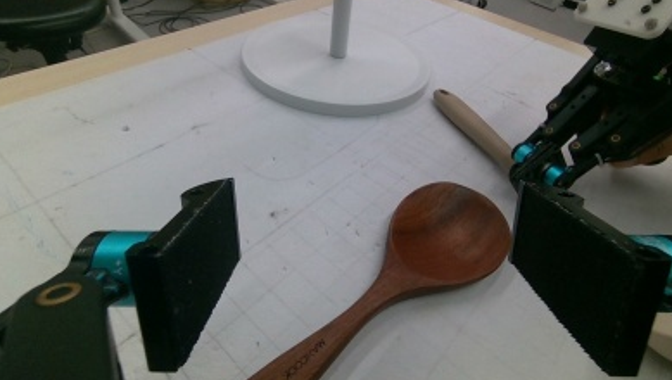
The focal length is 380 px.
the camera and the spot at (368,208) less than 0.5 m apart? yes
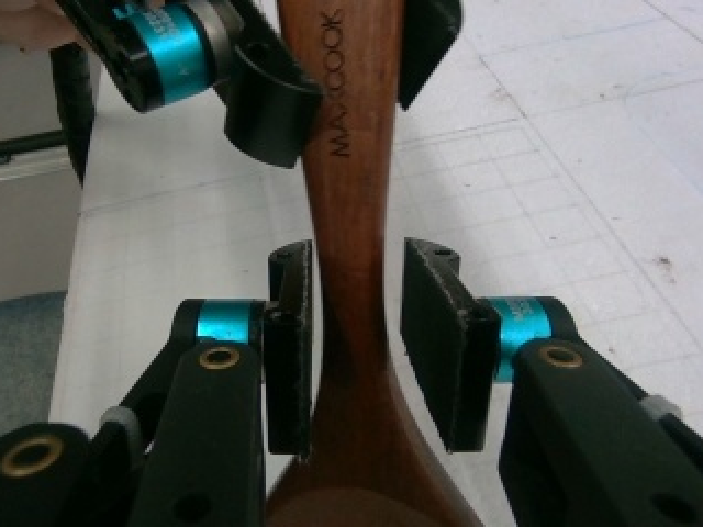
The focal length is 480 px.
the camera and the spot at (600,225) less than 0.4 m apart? yes
